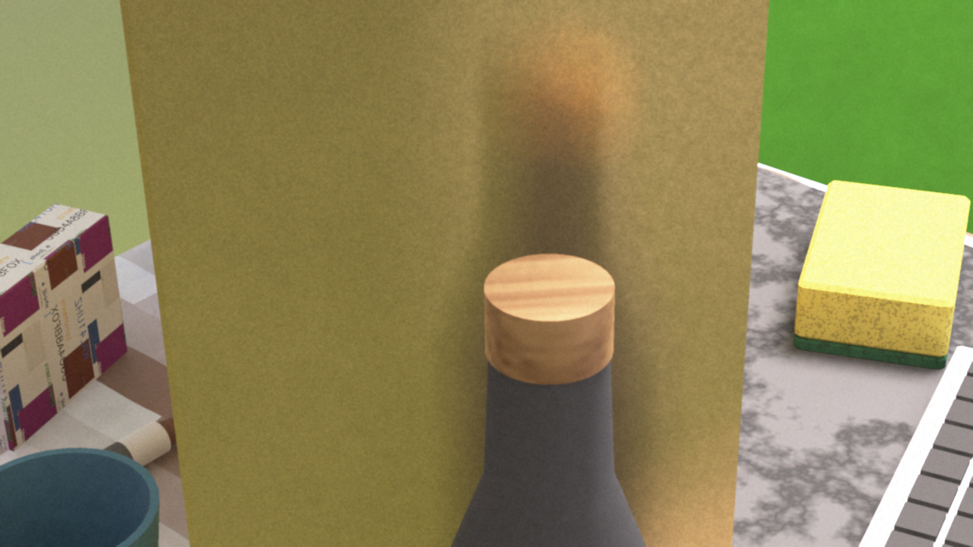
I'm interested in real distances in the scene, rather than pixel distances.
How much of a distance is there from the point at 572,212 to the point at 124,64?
7.421 ft

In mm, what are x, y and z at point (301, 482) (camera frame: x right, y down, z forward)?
(-53, 60, 516)

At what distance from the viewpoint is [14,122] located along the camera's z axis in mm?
2474

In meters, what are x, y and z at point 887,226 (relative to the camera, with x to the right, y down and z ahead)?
(0.186, -0.022, 0.828)

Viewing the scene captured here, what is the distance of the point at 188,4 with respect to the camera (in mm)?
442

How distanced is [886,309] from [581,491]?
1.279ft

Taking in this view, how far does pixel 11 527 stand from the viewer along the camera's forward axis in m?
0.613

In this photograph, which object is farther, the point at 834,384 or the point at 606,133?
the point at 834,384

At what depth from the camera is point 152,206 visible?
478 millimetres

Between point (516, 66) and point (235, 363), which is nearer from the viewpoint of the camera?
point (516, 66)

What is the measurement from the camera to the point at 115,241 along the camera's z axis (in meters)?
2.181

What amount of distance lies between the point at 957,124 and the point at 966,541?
1.804 ft

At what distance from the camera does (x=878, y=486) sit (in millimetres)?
717

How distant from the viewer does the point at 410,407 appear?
1.641 feet

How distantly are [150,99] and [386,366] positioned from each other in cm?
9.9

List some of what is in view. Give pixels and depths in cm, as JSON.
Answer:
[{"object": "sponge", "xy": [882, 275], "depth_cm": 79.0}]

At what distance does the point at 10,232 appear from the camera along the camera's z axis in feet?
7.228

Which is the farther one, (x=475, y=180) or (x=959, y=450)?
(x=959, y=450)
